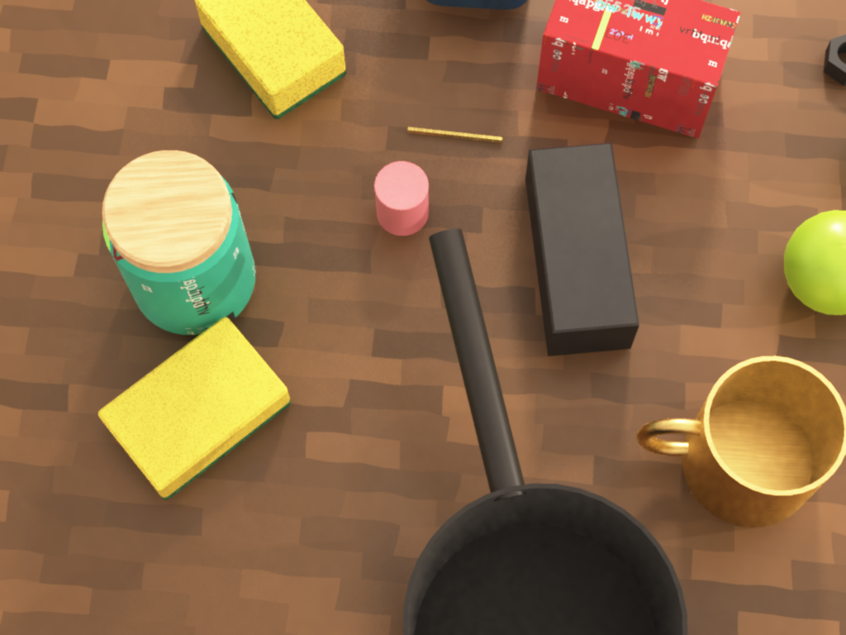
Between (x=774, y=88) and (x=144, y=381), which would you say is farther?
(x=774, y=88)

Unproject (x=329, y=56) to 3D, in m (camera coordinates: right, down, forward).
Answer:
(-0.068, -0.189, 1.107)

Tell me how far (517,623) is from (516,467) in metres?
0.12

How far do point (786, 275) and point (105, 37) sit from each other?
0.54 meters

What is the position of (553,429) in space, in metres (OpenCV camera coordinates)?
(0.089, 0.077, 1.050)

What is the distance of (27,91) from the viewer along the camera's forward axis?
3.752 feet

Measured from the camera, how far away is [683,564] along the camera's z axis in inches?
40.06

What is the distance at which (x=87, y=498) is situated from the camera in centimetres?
103.6

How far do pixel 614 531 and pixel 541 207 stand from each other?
23.0 cm

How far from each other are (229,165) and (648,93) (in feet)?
1.01

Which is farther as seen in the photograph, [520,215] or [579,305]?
[520,215]

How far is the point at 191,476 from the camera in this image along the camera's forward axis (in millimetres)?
1029

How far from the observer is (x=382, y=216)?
1.08m

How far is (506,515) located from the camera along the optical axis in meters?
0.99

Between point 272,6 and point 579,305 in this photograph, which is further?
point 272,6

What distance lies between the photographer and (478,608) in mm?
1004

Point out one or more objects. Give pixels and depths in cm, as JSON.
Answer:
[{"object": "sponge", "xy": [195, 408], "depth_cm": 102.6}]

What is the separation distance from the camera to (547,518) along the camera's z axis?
1006 mm
